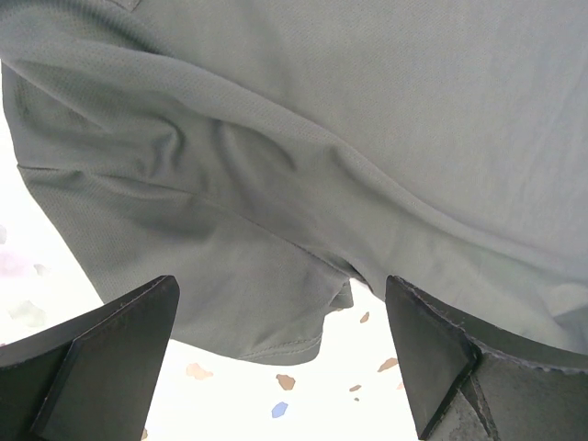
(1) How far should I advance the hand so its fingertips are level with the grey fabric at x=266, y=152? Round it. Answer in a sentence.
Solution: Only counting the approach direction, the grey fabric at x=266, y=152 is forward of the fingertip plane by 3 inches.
